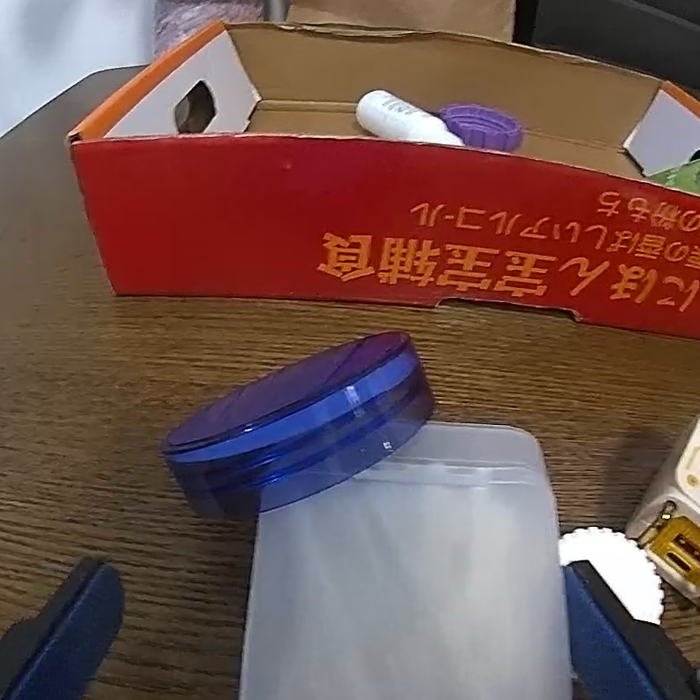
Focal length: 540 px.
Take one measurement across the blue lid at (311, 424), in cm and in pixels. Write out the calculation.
Physical size ≈ 5.9 cm
Edge pixels: (179, 484), (424, 374)
Size in pixels = √((424 - 179)² + (484 - 374)²) = 269 px
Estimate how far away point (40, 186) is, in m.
0.279
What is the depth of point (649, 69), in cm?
33.9
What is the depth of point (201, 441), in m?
0.108
